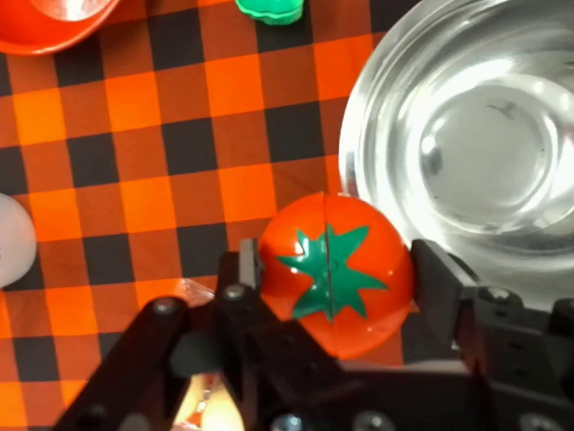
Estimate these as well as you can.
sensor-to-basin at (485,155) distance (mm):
310
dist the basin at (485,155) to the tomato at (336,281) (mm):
209
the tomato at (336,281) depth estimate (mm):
149
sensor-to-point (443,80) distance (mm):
297
